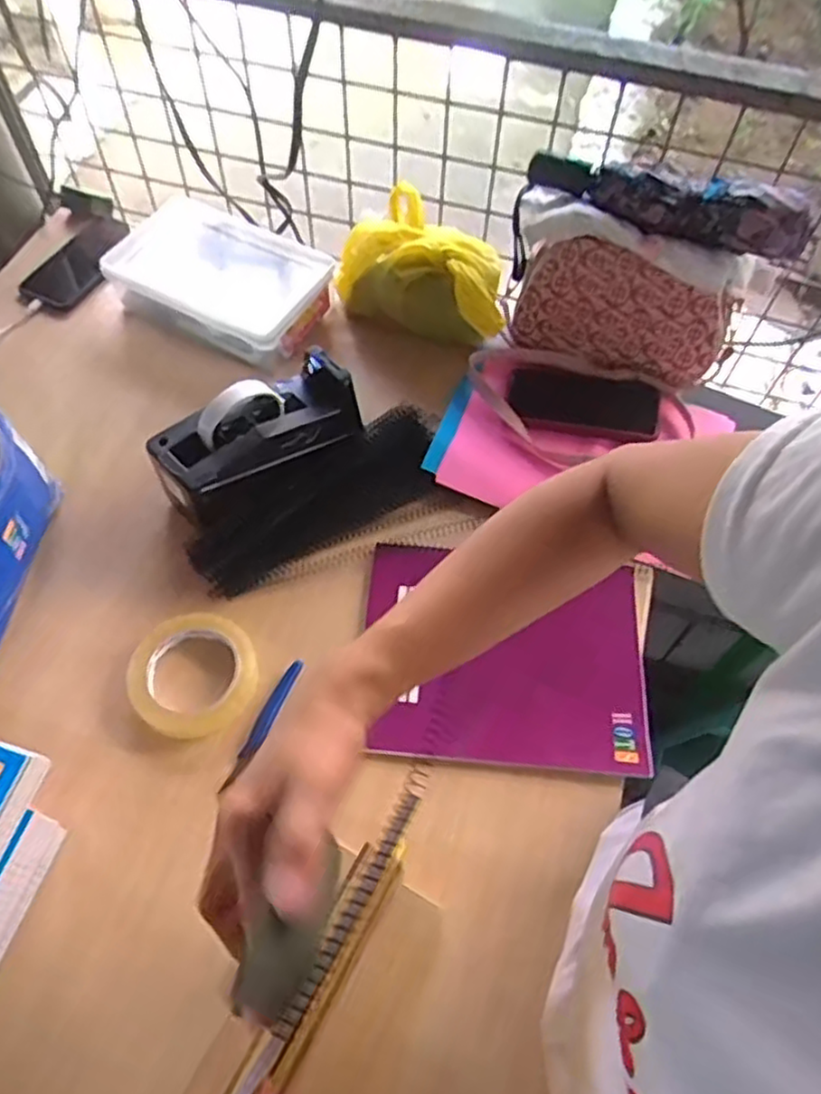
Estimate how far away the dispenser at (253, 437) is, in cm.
68.2
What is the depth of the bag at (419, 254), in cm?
78.3
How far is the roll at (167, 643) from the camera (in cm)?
61.1
